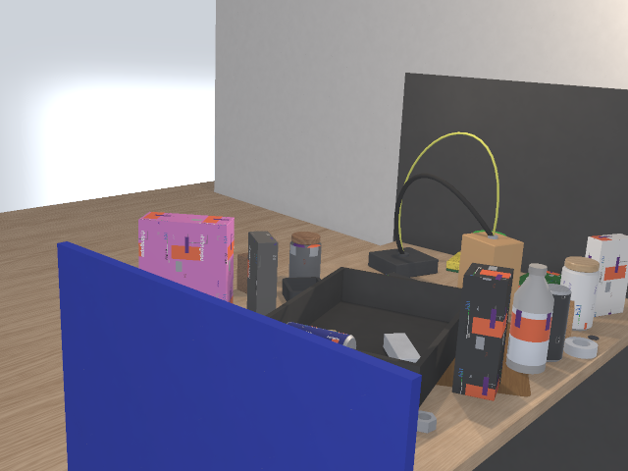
Is the bottle @ (531, 323) set back farther from the camera than the box @ (609, 271)? Yes or no? Answer: no
distance from camera to the jar @ (304, 254), in metres? Reply in plain English. Answer: About 1.64 meters.
From the camera's point of view, is the point at (255, 265) more than 0.7 meters away? Yes or no? Answer: yes
